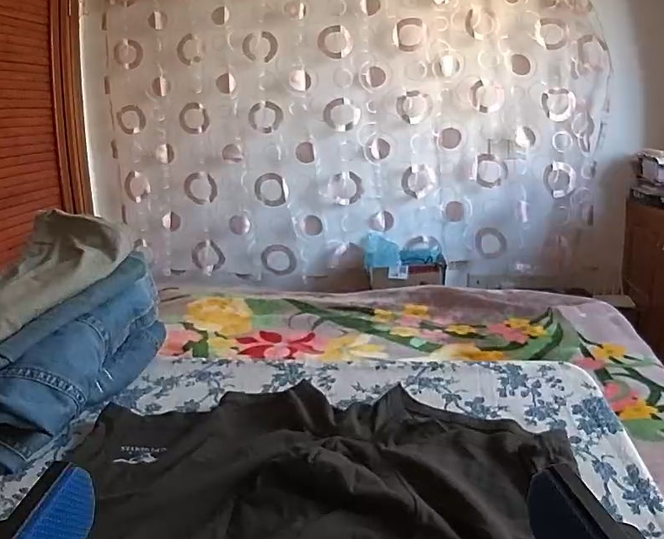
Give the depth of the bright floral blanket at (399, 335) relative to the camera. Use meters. I'd estimate 1.297m.
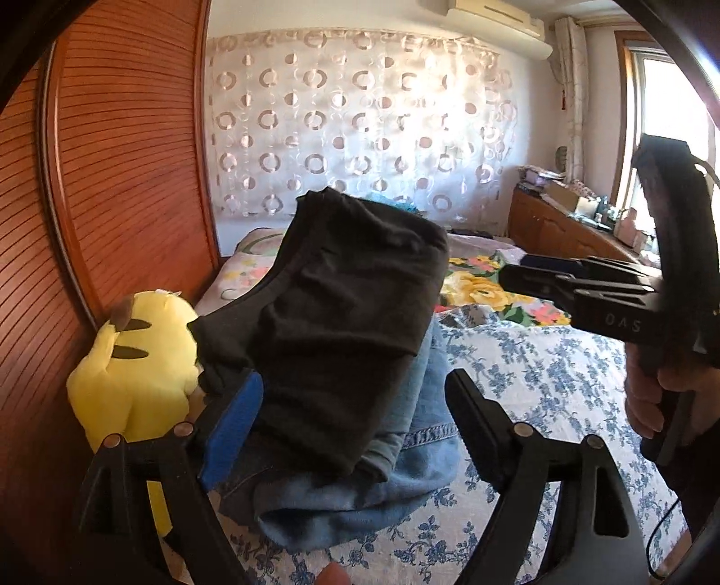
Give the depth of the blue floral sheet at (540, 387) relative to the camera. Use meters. I'd estimate 0.295m.
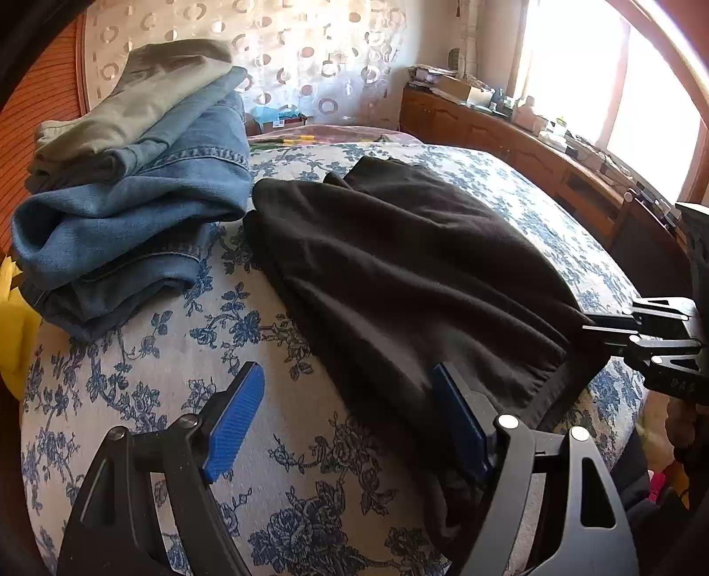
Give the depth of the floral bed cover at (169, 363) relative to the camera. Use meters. I'd estimate 0.130m.
